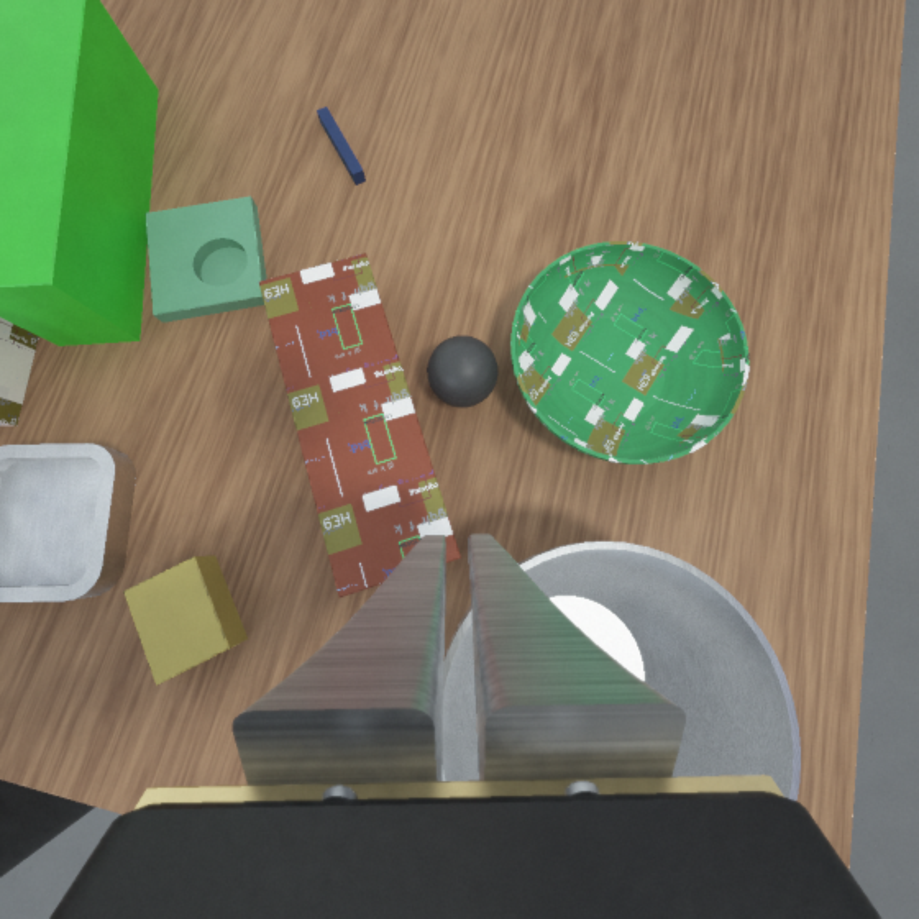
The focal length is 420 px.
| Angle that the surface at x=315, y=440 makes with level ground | 0 degrees |
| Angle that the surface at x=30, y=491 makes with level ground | 0 degrees |
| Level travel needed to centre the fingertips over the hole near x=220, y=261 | 10 inches |
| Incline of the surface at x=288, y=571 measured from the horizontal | 0 degrees |
